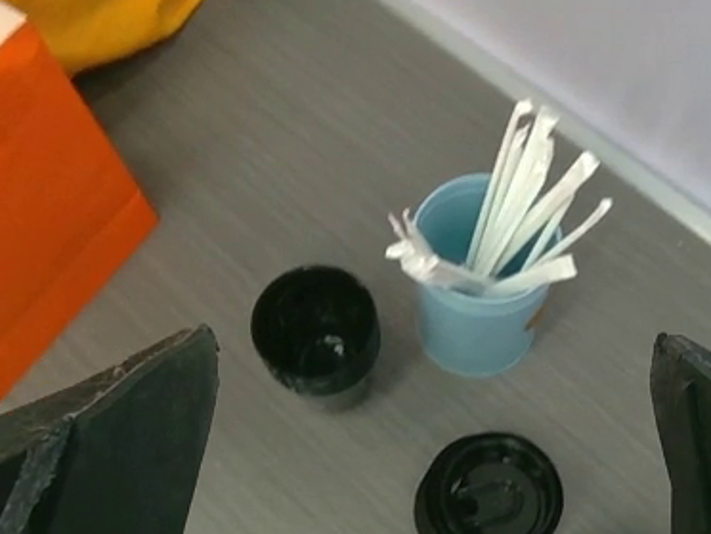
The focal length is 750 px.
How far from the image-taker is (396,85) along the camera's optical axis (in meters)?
0.787

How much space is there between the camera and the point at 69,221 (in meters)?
0.619

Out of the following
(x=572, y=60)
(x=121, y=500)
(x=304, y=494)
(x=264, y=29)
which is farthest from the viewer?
(x=264, y=29)

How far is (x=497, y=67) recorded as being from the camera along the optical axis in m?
0.789

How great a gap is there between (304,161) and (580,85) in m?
0.287

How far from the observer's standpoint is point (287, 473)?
61.9 centimetres

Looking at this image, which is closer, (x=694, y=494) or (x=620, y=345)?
(x=694, y=494)

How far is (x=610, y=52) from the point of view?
667 mm

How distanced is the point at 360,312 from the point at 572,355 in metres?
0.204

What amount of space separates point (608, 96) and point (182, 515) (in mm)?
671

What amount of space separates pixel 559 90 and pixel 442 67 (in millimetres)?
127

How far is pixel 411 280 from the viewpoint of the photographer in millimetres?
684

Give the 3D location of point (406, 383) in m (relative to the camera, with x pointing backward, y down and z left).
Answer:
(-0.643, 0.100, -0.044)

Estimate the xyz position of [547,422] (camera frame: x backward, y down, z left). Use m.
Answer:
(-0.615, 0.130, -0.161)

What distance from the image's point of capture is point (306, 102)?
78.5 cm

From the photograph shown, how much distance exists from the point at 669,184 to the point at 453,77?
0.822ft

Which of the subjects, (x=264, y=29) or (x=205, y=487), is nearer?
(x=205, y=487)

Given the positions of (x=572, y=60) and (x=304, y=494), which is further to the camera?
(x=572, y=60)

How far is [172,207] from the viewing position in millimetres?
741

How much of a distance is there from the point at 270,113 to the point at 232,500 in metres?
0.382

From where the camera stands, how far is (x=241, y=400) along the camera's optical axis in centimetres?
65.0

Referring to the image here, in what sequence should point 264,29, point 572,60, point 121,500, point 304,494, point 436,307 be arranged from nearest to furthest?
point 121,500, point 436,307, point 304,494, point 572,60, point 264,29

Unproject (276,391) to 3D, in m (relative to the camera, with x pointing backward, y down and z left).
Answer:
(-0.650, 0.105, 0.066)
